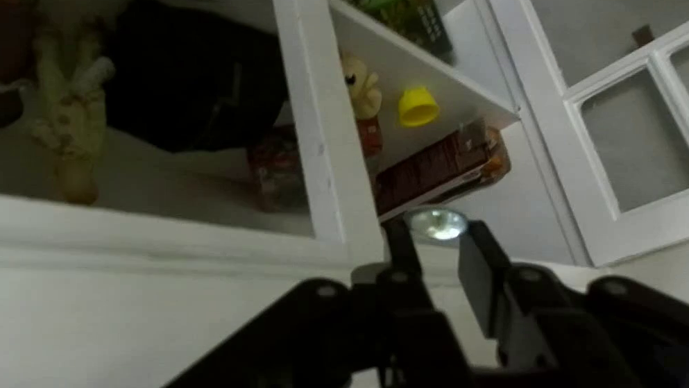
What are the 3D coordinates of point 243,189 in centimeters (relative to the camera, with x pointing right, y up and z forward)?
(-17.2, 0.8, 86.7)

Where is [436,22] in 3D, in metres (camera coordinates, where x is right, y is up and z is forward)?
(0.150, 0.280, 0.827)

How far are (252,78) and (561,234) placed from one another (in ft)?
1.733

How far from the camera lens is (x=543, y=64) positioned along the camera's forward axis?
2.653ft

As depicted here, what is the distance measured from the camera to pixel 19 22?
1.385ft

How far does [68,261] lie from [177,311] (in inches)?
1.83

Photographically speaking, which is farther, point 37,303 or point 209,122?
point 209,122

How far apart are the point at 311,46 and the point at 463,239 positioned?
0.303 meters

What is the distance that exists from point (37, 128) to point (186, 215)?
0.331m

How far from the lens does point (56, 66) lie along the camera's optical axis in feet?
1.587

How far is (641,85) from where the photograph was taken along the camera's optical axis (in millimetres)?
723

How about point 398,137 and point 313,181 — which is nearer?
point 313,181

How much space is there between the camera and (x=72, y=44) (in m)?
0.505

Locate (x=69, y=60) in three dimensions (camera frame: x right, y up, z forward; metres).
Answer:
(-0.269, 0.131, 0.498)

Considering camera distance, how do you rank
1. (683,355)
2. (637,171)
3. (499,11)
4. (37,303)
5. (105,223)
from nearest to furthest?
(683,355)
(37,303)
(105,223)
(637,171)
(499,11)

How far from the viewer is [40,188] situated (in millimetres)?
644

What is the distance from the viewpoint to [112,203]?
0.692 m

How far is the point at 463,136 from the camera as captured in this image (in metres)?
0.816

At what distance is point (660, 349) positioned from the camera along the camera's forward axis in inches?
4.36

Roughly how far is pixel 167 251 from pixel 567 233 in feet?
2.243

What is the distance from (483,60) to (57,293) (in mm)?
858

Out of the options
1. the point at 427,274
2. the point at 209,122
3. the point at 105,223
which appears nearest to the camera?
the point at 105,223

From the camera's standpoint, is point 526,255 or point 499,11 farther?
point 499,11
